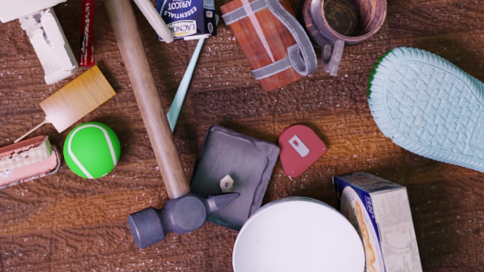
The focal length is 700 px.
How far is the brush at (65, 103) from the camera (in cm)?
83.2
